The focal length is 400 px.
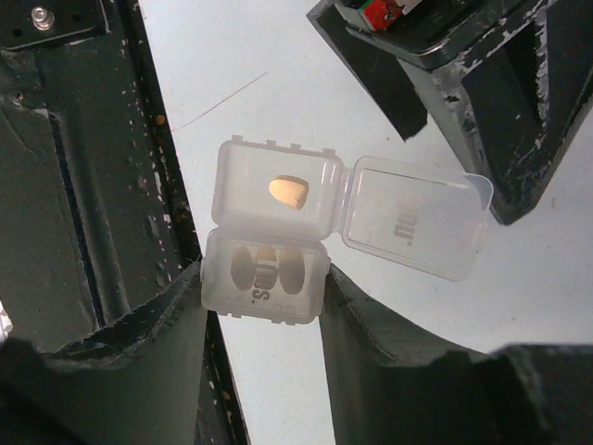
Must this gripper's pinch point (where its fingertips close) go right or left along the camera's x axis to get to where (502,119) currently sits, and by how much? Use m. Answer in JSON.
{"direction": "right", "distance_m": 0.067}

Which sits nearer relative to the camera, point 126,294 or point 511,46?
point 511,46

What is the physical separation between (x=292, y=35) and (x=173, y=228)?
156 mm

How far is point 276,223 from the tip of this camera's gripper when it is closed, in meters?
0.025

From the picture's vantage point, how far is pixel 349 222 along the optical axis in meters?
0.138

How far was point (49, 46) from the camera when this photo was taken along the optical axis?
0.255m

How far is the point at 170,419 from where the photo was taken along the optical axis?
8.4cm

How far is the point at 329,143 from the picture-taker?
0.275 m

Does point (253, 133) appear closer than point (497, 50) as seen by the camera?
No

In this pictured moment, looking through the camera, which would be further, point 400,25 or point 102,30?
point 102,30

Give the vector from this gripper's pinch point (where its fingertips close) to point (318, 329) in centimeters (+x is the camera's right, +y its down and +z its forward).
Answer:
(2.6, 5.3, 11.8)

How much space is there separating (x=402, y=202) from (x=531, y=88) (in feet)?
0.158

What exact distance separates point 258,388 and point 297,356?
0.109 feet

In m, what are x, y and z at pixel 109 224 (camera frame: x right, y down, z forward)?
(-0.124, 0.002, 0.254)

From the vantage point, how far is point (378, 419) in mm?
72

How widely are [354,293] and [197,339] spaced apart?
4.8 cm

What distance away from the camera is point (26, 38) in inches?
9.86

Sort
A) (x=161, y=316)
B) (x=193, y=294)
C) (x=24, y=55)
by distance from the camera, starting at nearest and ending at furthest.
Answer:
1. (x=161, y=316)
2. (x=193, y=294)
3. (x=24, y=55)

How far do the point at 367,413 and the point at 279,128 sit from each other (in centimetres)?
21.9

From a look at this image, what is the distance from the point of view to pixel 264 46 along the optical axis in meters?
0.274

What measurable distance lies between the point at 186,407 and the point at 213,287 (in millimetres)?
37

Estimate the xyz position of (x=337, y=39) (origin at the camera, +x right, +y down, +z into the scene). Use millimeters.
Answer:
(18, -83, 182)

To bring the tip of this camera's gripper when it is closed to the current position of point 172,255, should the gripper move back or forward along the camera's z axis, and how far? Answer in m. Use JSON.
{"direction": "forward", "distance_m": 0.109}

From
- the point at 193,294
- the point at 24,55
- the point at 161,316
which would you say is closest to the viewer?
the point at 161,316

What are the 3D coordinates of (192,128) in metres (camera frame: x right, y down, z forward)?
(-0.071, -0.064, 0.266)

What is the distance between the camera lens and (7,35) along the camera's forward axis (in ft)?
0.818

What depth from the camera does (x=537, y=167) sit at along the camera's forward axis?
0.424ft
